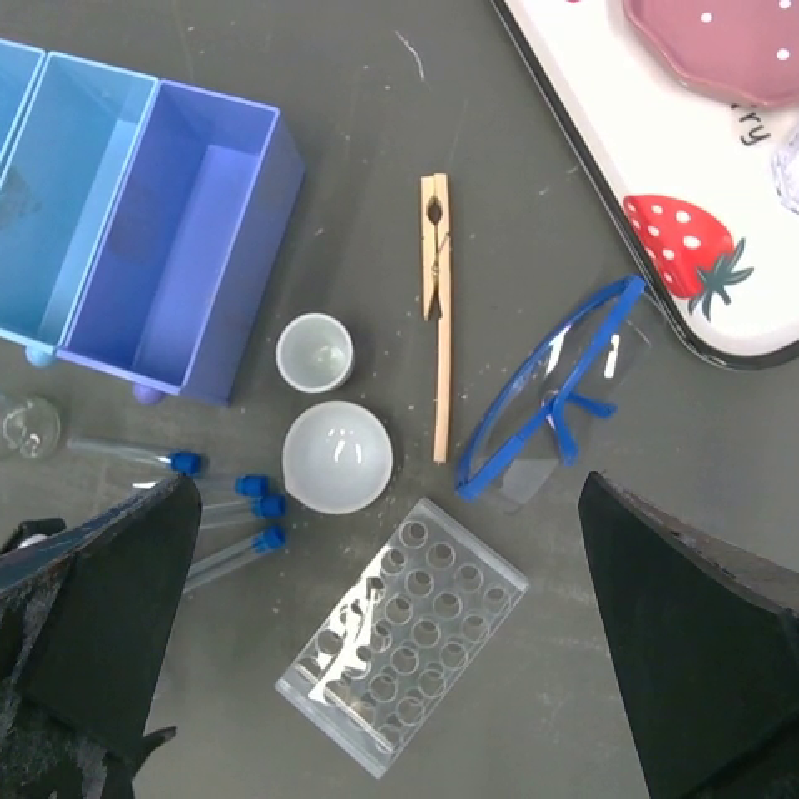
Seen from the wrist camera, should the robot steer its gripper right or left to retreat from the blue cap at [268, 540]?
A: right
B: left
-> A: right
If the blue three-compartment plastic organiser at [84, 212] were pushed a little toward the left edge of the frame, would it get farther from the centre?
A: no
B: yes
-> B: yes
